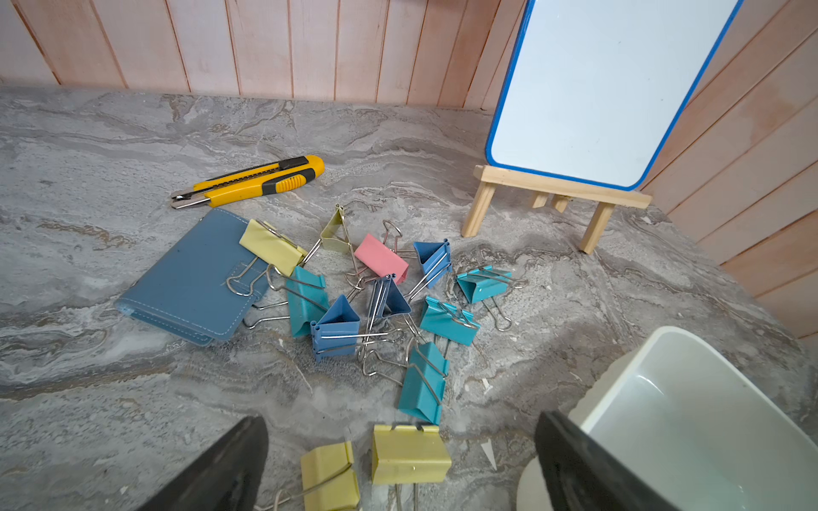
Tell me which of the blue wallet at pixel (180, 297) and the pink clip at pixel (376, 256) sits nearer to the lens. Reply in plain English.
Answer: The blue wallet.
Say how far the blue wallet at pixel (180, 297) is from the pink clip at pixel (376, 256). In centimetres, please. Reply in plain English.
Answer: Straight line: 15.3 cm.
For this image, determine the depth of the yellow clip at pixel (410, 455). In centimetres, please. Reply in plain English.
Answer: The camera is 19.2 cm from the yellow clip at pixel (410, 455).
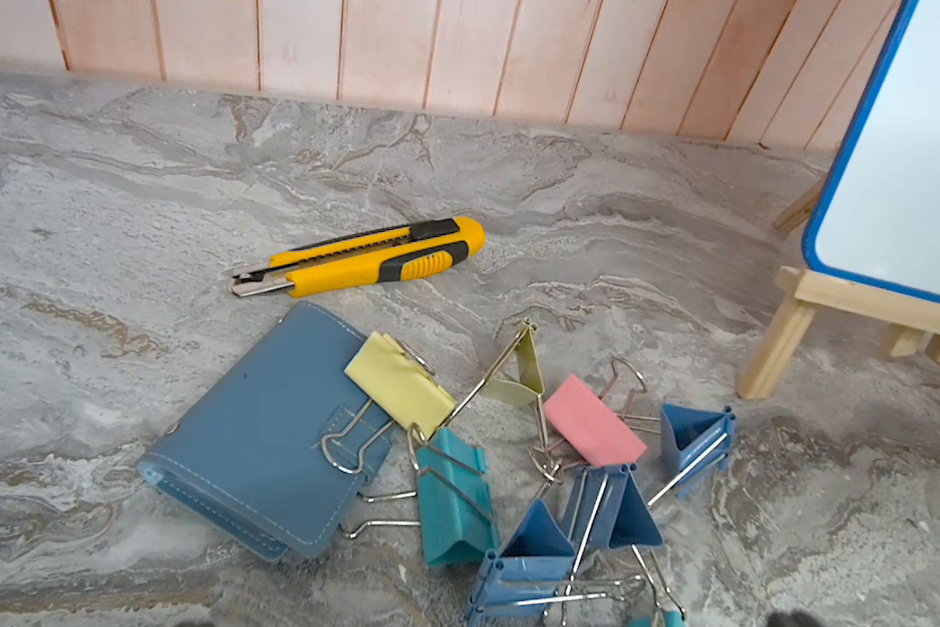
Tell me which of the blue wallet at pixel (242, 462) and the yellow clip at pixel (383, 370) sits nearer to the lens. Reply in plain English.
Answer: The blue wallet.
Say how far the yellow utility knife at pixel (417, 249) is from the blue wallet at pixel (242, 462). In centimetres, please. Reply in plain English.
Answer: Straight line: 15.4 cm.
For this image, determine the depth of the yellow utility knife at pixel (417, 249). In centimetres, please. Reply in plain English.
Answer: The camera is 34.0 cm from the yellow utility knife at pixel (417, 249).
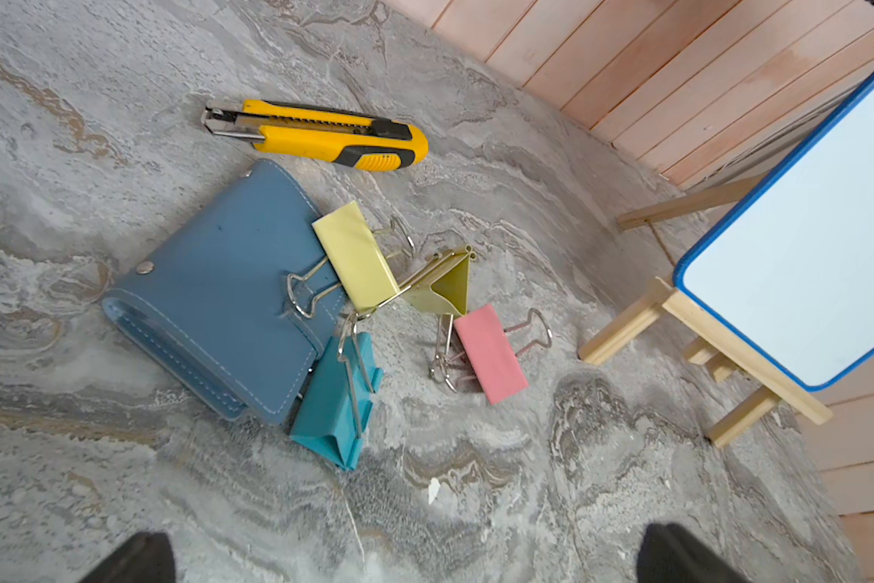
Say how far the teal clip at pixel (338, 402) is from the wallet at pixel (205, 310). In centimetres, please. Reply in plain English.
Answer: Straight line: 6.5 cm.
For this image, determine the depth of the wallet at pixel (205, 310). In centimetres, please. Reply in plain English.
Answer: The camera is 19.3 cm from the wallet at pixel (205, 310).
